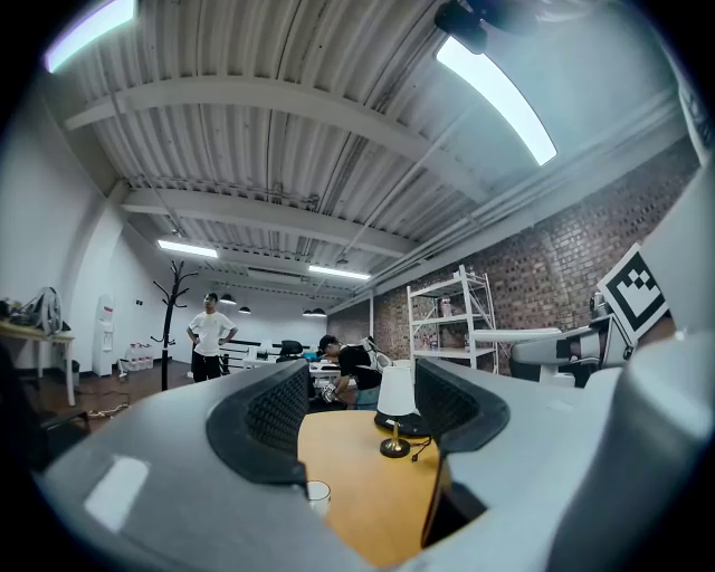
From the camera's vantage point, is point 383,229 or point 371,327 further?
point 371,327

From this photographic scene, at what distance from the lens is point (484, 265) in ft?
6.584

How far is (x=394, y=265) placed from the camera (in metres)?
3.149

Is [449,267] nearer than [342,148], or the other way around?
[342,148]

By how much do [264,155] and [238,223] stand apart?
1.012 m

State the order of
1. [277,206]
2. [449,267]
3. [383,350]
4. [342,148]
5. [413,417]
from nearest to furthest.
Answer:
[413,417], [342,148], [277,206], [449,267], [383,350]

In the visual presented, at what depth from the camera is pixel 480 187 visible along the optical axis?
60.96 inches

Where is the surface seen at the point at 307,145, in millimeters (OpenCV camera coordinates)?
(-526, -1351, 1370)

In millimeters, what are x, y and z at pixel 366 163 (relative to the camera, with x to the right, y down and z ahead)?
(67, -1268, 1596)

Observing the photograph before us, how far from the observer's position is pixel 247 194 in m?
1.897

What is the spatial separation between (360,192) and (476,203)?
65.39 inches

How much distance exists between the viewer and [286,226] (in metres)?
2.092

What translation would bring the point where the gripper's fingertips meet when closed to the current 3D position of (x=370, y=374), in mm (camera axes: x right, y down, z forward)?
(79, 791, 1298)

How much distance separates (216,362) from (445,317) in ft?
9.916

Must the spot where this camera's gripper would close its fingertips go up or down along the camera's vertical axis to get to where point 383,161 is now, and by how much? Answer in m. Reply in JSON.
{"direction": "up", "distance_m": 1.327}

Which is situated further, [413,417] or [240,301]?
[240,301]

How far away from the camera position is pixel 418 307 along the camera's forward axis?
312.1 cm

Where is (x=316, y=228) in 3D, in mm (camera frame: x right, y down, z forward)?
(-617, -746, 2266)

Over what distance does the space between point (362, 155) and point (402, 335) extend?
3183 mm

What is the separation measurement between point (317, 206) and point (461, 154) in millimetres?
1892

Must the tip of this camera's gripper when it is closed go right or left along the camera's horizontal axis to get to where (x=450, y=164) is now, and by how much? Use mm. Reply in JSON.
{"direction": "right", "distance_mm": 870}

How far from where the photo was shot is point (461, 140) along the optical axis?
1.198 m

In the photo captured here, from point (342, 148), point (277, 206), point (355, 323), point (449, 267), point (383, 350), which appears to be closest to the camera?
point (342, 148)

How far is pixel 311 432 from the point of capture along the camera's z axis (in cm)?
65.4

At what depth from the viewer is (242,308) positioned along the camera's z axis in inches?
168.89

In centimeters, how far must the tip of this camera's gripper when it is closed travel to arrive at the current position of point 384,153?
193.9

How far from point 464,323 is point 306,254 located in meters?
3.271
